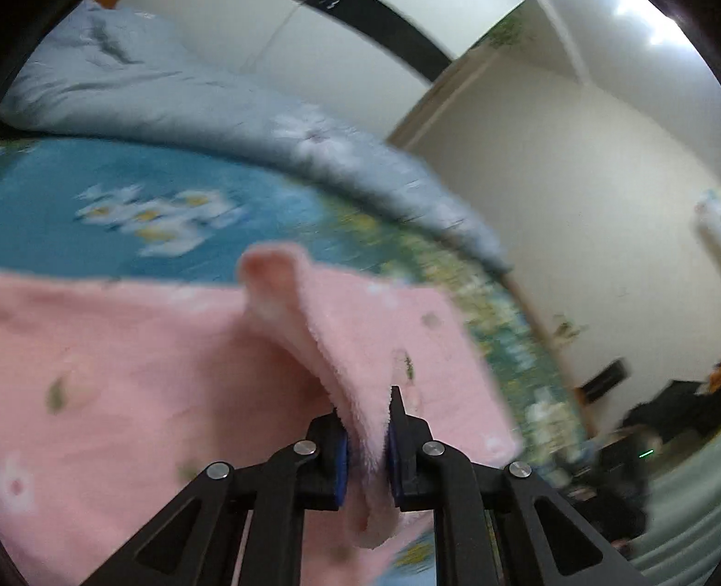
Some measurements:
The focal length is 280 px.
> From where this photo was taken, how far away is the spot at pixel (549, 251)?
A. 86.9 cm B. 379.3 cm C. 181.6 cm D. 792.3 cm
C. 181.6 cm
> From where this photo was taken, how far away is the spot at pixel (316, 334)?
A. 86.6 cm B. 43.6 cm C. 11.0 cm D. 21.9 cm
C. 11.0 cm
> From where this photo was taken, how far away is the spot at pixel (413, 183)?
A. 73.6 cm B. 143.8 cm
A. 73.6 cm
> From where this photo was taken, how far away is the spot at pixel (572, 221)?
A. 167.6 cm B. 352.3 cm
A. 167.6 cm
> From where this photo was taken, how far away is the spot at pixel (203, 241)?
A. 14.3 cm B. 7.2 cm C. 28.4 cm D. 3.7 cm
C. 28.4 cm
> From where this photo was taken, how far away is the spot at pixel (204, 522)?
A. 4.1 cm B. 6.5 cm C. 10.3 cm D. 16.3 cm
A. 4.1 cm
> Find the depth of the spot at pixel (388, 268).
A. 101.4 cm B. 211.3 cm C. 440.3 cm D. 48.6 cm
D. 48.6 cm
